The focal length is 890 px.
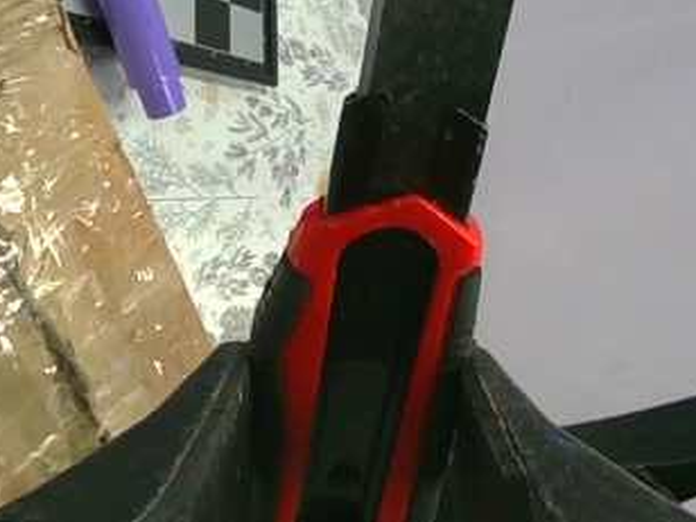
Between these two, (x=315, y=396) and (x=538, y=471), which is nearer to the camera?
(x=538, y=471)

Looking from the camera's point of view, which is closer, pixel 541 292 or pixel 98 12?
pixel 98 12

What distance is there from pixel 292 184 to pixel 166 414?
602 millimetres

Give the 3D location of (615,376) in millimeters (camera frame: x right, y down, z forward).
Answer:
(236, 101, 775)

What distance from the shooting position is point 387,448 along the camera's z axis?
5.25 inches

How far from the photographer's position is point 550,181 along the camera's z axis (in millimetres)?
810

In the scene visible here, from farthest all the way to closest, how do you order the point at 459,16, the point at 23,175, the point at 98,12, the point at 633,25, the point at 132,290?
the point at 633,25 > the point at 98,12 > the point at 132,290 > the point at 23,175 > the point at 459,16

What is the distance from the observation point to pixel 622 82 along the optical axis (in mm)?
775

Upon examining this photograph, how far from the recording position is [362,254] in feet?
0.404

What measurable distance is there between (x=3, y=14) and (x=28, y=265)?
0.220 feet

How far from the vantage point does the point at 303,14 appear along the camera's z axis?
0.721m

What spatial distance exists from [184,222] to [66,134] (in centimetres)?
34.9

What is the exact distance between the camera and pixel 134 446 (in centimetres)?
9.8

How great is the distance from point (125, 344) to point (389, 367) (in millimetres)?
159

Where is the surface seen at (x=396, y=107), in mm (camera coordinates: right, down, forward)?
(7, -21, 119)

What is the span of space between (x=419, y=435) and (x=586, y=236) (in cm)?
69.1

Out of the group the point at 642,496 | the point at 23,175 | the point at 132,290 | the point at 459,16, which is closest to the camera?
the point at 642,496

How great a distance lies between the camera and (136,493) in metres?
0.084

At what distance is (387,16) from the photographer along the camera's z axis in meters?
0.116

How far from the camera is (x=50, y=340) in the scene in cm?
24.7

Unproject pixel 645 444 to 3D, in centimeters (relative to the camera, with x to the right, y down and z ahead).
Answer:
(7.3, 4.5, 21.5)

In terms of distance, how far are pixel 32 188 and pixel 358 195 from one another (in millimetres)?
150

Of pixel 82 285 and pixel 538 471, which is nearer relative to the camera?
pixel 538 471
